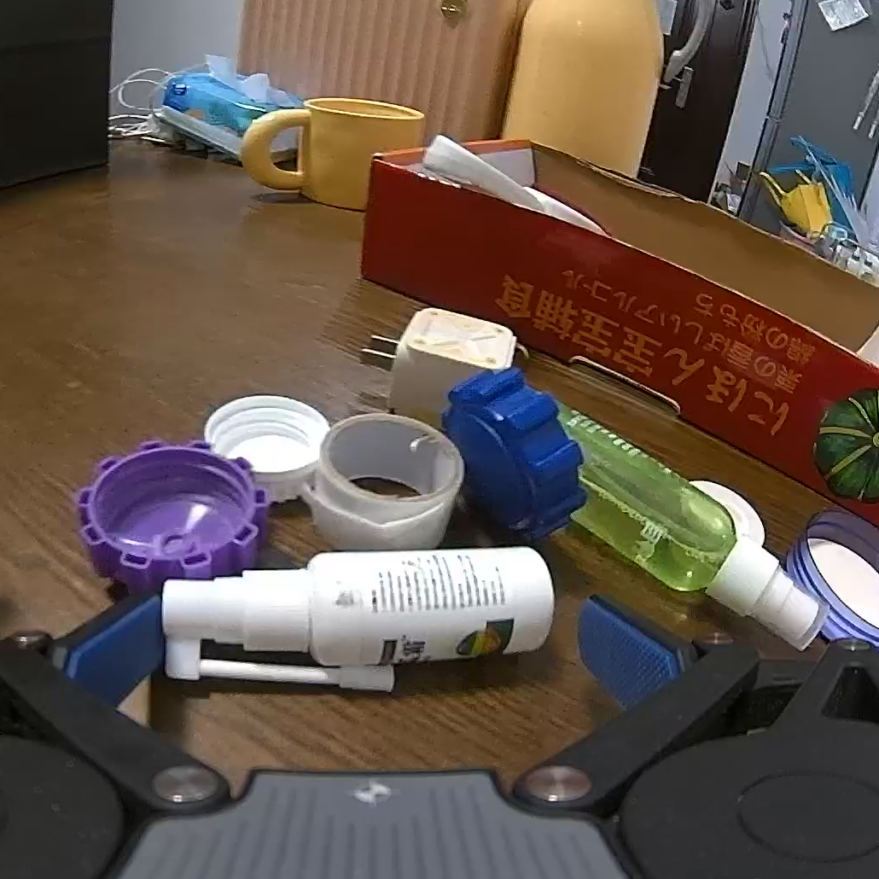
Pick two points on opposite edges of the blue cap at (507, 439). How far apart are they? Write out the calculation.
Real span ≈ 5.2 cm
Edges: (476, 376), (553, 532)
Apparent span = sqrt((553 - 476)^2 + (532 - 376)^2) = 174 px
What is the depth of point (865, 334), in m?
0.368
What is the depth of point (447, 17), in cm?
48.5
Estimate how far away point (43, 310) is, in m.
0.285
